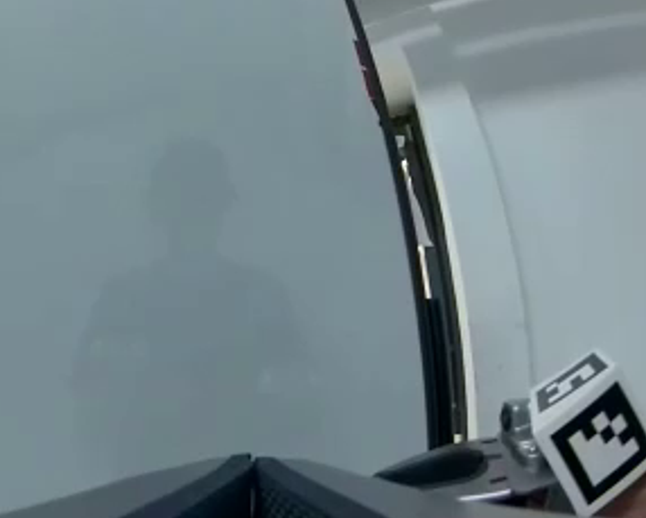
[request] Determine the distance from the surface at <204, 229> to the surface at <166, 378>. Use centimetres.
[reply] 13.2 cm.
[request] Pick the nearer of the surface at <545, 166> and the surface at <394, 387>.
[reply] The surface at <394, 387>.
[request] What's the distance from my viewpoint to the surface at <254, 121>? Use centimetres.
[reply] 34.8 cm.
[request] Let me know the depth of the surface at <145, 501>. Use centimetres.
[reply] 5.9 cm.
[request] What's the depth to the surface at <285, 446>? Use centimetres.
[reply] 27.4 cm.
